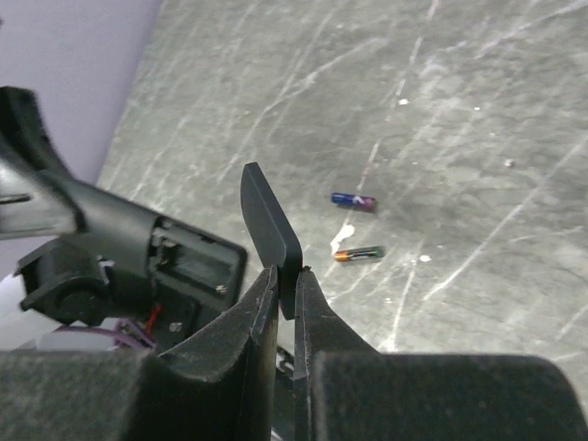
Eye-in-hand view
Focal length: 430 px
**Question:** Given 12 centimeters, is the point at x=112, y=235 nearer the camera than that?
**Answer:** No

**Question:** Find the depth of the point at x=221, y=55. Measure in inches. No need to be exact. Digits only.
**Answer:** 23

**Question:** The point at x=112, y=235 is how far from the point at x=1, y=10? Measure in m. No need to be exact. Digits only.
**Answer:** 0.54

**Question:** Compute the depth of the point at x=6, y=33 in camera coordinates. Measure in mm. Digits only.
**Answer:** 605

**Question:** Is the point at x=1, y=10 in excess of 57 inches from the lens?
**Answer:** No

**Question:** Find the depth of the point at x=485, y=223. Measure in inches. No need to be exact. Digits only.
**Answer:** 12

